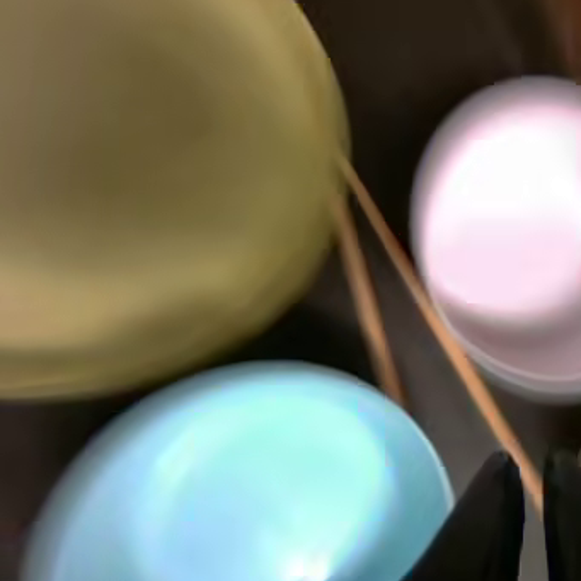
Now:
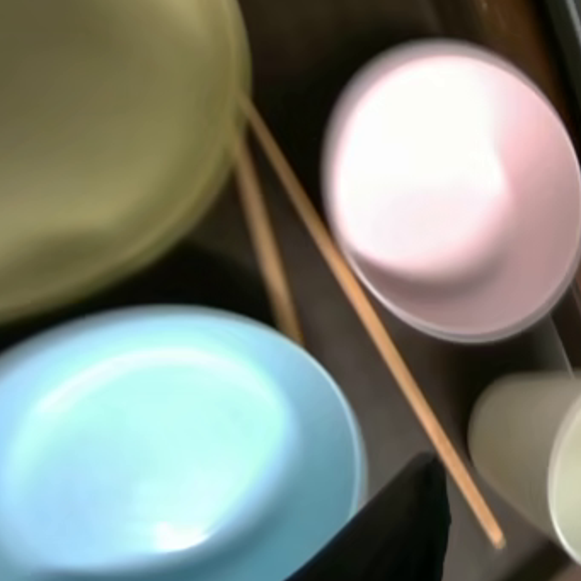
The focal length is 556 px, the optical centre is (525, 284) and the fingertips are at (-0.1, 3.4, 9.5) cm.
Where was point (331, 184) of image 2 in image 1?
[422, 235]
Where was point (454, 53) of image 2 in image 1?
[540, 94]
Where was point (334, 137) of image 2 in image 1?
[425, 186]
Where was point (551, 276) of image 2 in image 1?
out of view
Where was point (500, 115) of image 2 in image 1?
out of view
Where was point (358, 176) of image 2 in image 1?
[451, 227]
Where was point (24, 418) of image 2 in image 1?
[150, 477]
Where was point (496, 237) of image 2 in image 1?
out of view
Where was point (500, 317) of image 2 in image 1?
out of view
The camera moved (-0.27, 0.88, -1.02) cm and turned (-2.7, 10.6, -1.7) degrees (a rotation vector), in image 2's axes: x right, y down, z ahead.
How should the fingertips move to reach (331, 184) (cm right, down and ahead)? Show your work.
In image 1: (422, 235)
Lens distortion: small
Corrected for the turn = (422, 235) rotated by (2.7, -10.6, 1.7) degrees = (312, 200)
Parallax in x = 312 - 331 = -19 px
Pixels from centre = 312 - 525 = -213 px
Depth = (focal length * move right - pixels from centre * move ahead) / parallax = (556 * (-0.27) - (-213) * (-1.02)) / (-19) = (-150.12 - 217.26) / (-19) = -367.38 / (-19) = 19.3 cm
Right of the camera = (x - centre x) * depth / focal length = (331 - 525) * 19.3 / 556 = -6.7 cm
Down from the camera = (y - centre y) * depth / focal length = (184 - 284) * 19.3 / 556 = -3.5 cm
From the fingertips = (right, down, depth) - fingertips = (-6.7, -3.5, 19.3) - (-0.1, 3.4, 9.5) = (-6.6, -6.9, 9.8) cm
If I closed now, would that point be between the fingertips? no
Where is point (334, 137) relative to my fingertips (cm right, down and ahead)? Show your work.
In image 1: (425, 186)
Lens distortion: small
Corrected for the turn = (425, 186) rotated by (2.7, -10.6, 1.7) degrees = (316, 148)
Parallax in x = 316 - 334 = -18 px
Pixels from centre = 316 - 525 = -209 px
Depth = (focal length * move right - pixels from centre * move ahead) / parallax = (556 * (-0.27) - (-209) * (-1.02)) / (-18) = (-150.12 - 213.18) / (-18) = -363.3 / (-18) = 20.2 cm
Right of the camera = (x - centre x) * depth / focal length = (334 - 525) * 20.2 / 556 = -6.9 cm
Down from the camera = (y - centre y) * depth / focal length = (137 - 284) * 20.2 / 556 = -5.3 cm
From the fingertips = (right, down, depth) - fingertips = (-6.9, -5.3, 20.2) - (-0.1, 3.4, 9.5) = (-6.8, -8.7, 10.7) cm
If I closed now, would that point be between the fingertips? no
